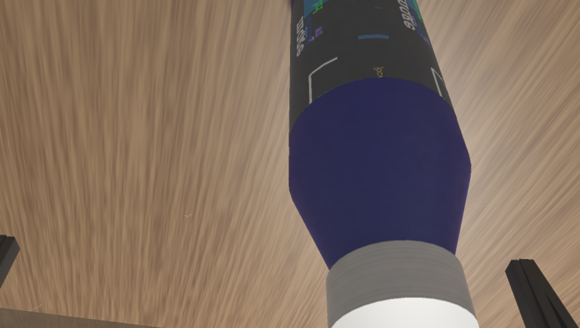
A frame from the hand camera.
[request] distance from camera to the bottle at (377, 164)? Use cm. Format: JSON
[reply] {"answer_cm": 11.4}
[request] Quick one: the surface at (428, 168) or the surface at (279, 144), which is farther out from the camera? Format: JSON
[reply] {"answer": "surface at (279, 144)"}
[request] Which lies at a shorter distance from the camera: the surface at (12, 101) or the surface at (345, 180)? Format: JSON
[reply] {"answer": "surface at (345, 180)"}
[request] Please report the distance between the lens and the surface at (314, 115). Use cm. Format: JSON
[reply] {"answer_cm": 12.9}
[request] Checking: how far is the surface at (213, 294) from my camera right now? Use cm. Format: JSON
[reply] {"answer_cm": 35.7}
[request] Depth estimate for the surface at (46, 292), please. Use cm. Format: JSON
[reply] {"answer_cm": 35.7}
